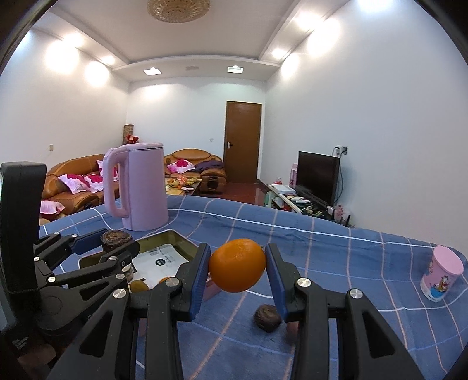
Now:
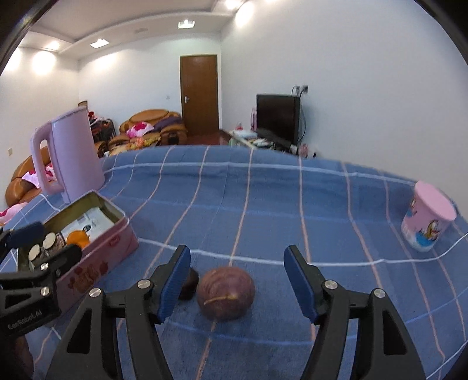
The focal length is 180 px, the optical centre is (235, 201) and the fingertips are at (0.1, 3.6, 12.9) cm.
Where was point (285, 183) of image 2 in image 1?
[337, 249]
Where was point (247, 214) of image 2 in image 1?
[309, 272]
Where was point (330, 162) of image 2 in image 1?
[371, 232]
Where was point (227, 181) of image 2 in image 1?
[294, 244]
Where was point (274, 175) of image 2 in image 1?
[329, 242]
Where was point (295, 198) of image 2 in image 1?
[344, 261]
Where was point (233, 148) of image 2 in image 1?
[297, 215]
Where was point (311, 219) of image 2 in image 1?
[354, 278]
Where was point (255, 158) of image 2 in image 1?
[316, 227]
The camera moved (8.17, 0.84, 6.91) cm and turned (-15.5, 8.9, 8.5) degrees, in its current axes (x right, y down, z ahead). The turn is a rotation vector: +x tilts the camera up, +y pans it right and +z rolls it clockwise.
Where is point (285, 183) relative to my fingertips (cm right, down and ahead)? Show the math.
In image 1: (337, 249)
Lens distortion: too large to triangulate
Depth ≈ 29.3 cm
Right of the camera = (x - centre x) · depth / focal length = (285 - 235) · 29.3 / 180 = 8.1 cm
Down from the camera = (y - centre y) · depth / focal length = (183 - 201) · 29.3 / 180 = -2.9 cm
Offset = (right, down, depth) - fingertips = (8.1, -2.9, 29.3) - (0.1, 3.6, 12.9) = (8.0, -6.5, 16.4) cm
If I closed now, would that point be between the fingertips? no
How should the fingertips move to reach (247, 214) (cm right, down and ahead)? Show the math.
In image 1: (309, 272)
Lens distortion: too large to triangulate
Depth ≈ 26.6 cm
Right of the camera = (x - centre x) · depth / focal length = (247 - 235) · 26.6 / 180 = 1.8 cm
Down from the camera = (y - centre y) · depth / focal length = (214 - 201) · 26.6 / 180 = 1.9 cm
Offset = (right, down, depth) - fingertips = (1.8, 1.9, 26.6) - (0.1, 3.6, 12.9) = (1.7, -1.7, 13.7) cm
If I closed now, would that point be between the fingertips? no
